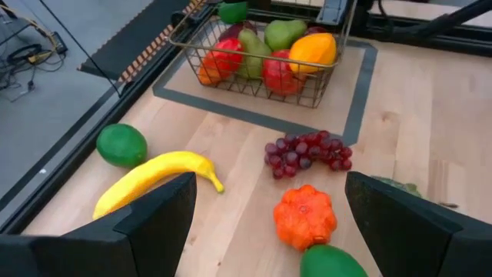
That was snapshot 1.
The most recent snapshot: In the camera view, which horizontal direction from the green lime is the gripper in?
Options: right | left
right
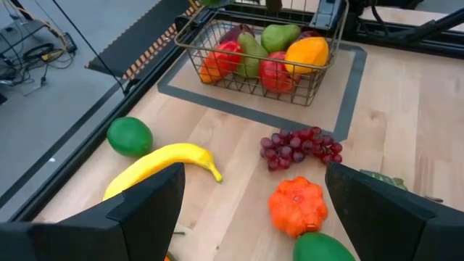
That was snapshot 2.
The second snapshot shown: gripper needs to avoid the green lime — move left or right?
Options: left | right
right
